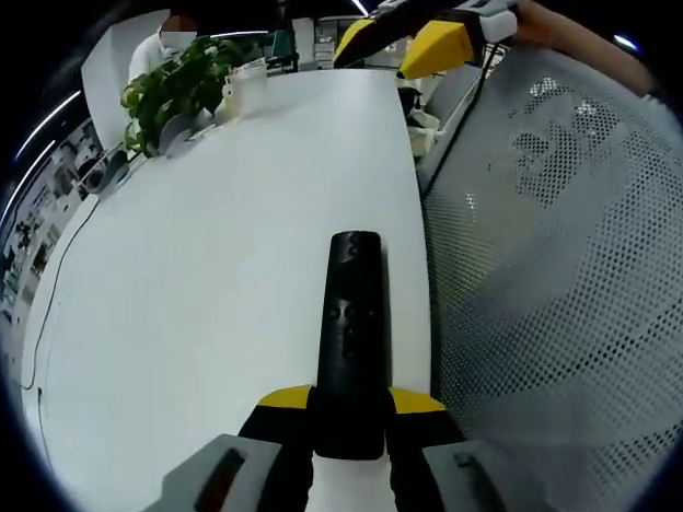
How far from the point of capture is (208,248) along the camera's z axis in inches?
7.81

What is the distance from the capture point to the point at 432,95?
3.045ft

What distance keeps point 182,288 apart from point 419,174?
0.910ft

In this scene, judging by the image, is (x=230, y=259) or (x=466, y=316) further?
(x=230, y=259)

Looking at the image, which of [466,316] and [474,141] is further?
[474,141]

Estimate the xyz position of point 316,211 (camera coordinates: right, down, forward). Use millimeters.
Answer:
(-23, -42, 216)

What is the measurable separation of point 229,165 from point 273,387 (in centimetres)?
30.4

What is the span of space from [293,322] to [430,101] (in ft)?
4.105

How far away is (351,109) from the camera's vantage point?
1.375 ft

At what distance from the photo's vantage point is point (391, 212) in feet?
0.691

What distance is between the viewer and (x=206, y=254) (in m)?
0.194

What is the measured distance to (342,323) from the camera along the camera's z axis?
12.5cm

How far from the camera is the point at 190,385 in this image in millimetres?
122

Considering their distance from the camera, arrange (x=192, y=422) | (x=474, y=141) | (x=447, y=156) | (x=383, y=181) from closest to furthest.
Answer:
(x=192, y=422), (x=474, y=141), (x=447, y=156), (x=383, y=181)

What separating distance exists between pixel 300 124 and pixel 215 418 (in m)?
0.442

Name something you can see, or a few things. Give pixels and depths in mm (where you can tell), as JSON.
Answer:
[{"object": "white container", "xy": [246, 81]}, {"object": "long black remote control", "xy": [352, 330], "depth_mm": 122}, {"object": "potted green plant", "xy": [172, 84]}, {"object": "white table", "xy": [210, 265], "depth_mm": 186}]

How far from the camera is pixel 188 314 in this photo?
157 mm

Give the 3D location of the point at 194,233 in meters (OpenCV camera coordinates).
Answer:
(-0.160, -0.027, 0.214)
